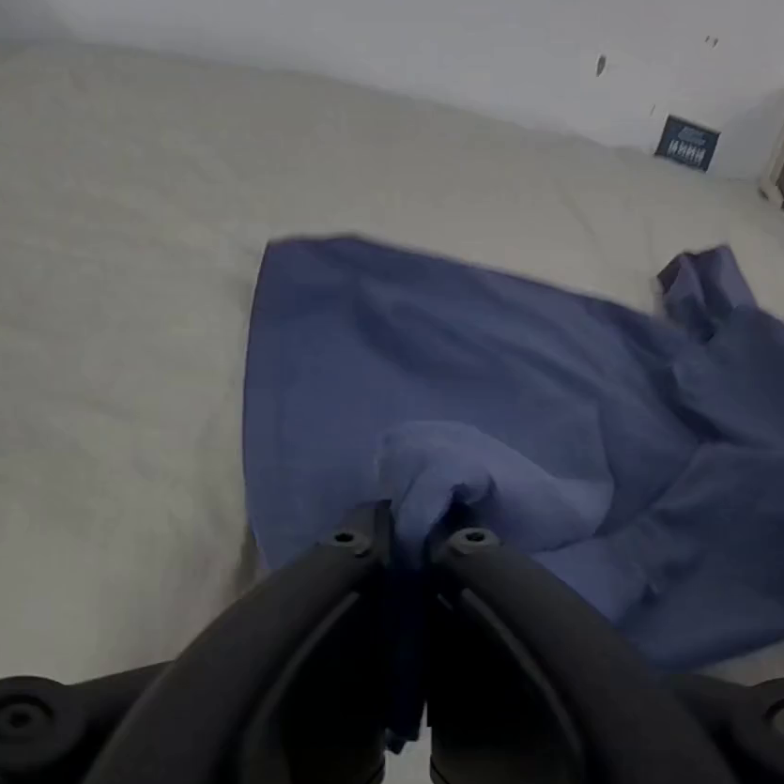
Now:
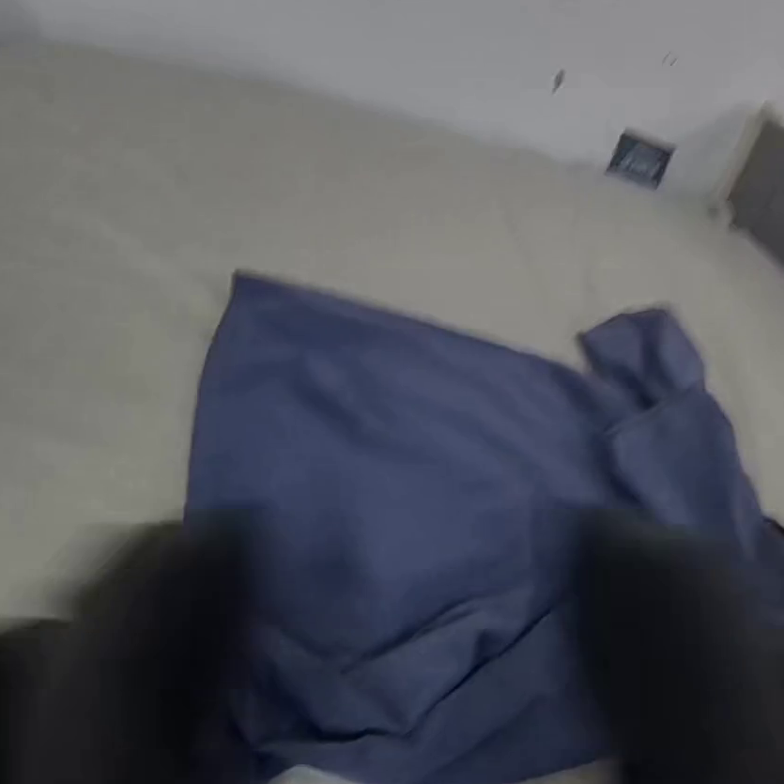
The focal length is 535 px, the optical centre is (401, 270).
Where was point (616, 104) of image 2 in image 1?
[657, 87]
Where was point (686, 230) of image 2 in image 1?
[739, 206]
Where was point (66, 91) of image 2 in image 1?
[100, 82]
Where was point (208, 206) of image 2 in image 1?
[253, 180]
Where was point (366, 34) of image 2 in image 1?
[403, 23]
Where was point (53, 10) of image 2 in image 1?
[85, 12]
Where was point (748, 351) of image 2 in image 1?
out of view
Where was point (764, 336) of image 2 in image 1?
out of view
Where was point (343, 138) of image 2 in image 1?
[386, 122]
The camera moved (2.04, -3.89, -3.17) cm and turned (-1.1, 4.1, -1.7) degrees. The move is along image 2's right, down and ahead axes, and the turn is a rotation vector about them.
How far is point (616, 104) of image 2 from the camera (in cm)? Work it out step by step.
Same point in image 1: (657, 87)
Lens distortion: too large to triangulate
Depth by eye ≈ 123.1 cm
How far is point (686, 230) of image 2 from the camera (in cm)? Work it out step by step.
Same point in image 1: (739, 206)
Lens distortion: too large to triangulate
Depth by eye ≈ 104.4 cm
